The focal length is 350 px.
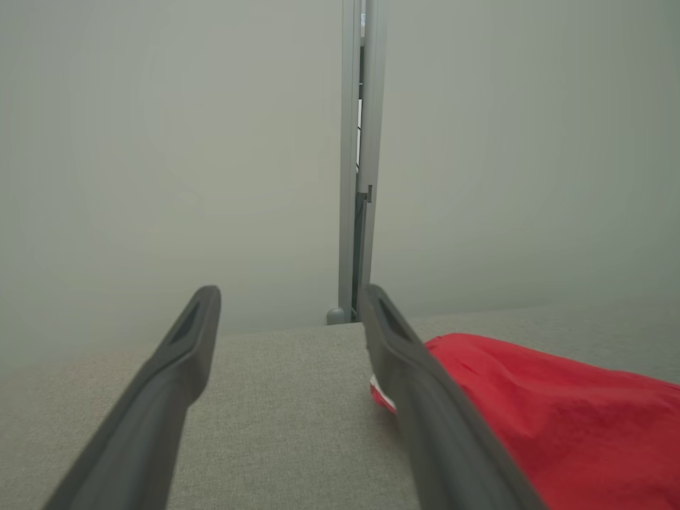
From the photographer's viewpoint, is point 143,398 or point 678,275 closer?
point 143,398

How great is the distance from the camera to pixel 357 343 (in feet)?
1.407

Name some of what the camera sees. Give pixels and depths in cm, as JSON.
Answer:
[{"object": "garment", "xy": [550, 417], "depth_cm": 23.4}]

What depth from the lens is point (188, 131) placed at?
0.586 m

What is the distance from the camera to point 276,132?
2.036 feet

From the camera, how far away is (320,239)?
0.709 m

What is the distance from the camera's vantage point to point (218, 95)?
580 mm

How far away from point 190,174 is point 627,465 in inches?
25.87

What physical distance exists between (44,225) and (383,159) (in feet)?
2.152

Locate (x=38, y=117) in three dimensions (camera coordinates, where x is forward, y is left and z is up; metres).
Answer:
(0.523, 0.508, 0.236)

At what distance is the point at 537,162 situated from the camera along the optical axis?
74.6 centimetres

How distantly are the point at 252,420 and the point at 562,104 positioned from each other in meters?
0.778

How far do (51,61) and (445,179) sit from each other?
0.726 meters

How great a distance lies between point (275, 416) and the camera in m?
0.299

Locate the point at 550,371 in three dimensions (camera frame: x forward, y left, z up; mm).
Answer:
(298, -170, -95)

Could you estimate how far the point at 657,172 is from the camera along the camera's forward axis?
31.58 inches

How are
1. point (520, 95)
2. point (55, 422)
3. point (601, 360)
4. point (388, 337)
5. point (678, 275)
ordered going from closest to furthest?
point (388, 337)
point (55, 422)
point (601, 360)
point (520, 95)
point (678, 275)

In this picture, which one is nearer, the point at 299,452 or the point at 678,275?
the point at 299,452
